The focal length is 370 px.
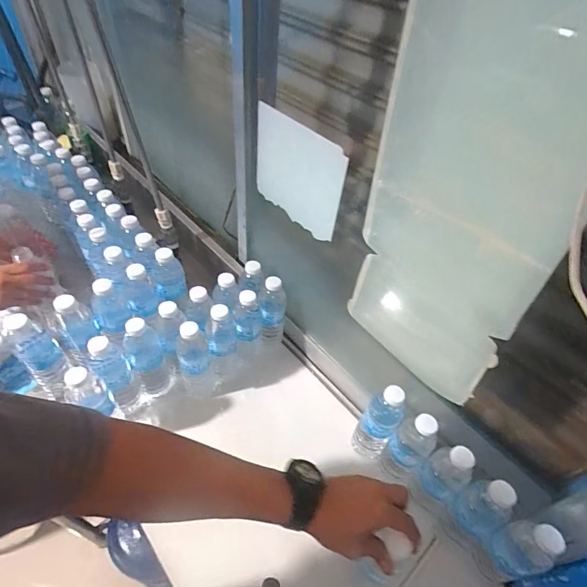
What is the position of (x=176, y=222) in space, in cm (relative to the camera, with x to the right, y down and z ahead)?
(-29.4, -17.9, 92.5)

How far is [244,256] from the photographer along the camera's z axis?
853mm

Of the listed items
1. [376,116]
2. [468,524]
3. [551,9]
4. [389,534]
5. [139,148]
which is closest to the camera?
[551,9]

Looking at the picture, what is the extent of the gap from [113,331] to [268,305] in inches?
11.68

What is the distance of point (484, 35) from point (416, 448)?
1.848 feet

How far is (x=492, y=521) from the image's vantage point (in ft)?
1.756

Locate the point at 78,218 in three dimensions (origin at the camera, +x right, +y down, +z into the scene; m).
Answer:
(-0.434, -0.151, 0.745)

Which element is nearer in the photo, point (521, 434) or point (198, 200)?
point (521, 434)

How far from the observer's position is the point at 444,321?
0.520 metres

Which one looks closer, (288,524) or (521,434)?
(288,524)

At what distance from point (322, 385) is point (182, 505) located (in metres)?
0.456

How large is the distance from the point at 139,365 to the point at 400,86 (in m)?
0.607

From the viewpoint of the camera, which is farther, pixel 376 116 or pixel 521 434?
pixel 521 434

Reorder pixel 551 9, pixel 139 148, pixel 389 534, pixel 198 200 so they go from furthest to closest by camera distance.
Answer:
pixel 198 200
pixel 139 148
pixel 389 534
pixel 551 9

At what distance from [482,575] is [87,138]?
1.380 m

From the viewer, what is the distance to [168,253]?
2.295ft

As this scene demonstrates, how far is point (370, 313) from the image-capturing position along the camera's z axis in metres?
0.626

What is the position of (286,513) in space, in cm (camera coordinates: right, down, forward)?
(-0.8, 24.9, 41.7)

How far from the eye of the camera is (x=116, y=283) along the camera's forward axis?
0.710 m

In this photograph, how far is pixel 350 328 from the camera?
0.778m

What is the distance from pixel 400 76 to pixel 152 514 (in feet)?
1.788

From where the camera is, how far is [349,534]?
16.56 inches

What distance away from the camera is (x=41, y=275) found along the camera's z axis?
0.681 metres
